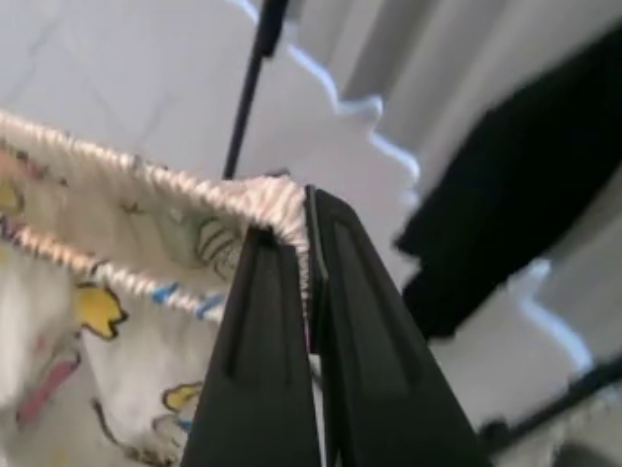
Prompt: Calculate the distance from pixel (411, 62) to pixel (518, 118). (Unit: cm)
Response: around 95.8 centimetres

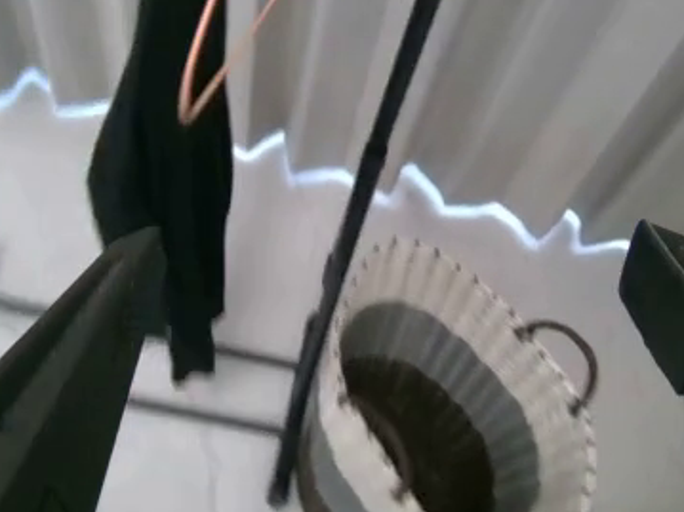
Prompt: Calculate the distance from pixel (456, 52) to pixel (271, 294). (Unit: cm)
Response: around 61.6 centimetres

